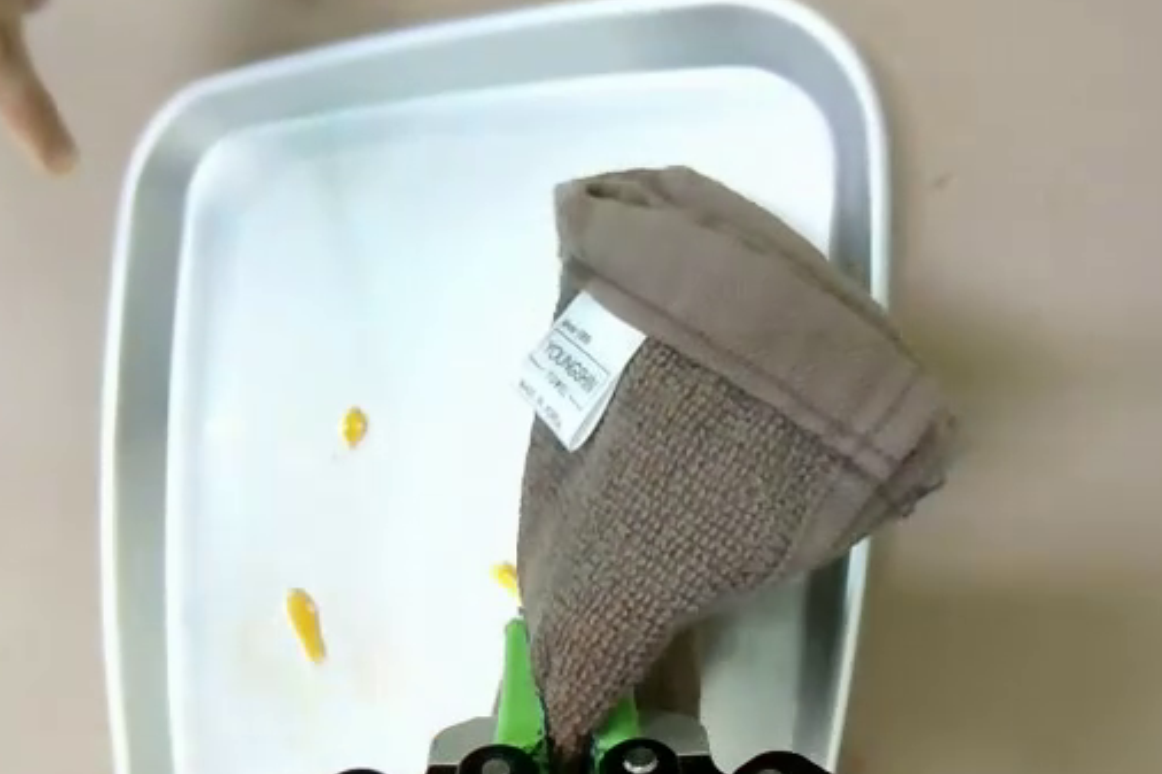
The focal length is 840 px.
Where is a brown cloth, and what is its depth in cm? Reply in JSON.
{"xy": [772, 426], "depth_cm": 11.1}
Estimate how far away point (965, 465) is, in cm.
19.6
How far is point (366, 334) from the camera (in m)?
0.295
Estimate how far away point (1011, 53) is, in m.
0.178
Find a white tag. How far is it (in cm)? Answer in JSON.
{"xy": [572, 370], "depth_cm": 12.3}
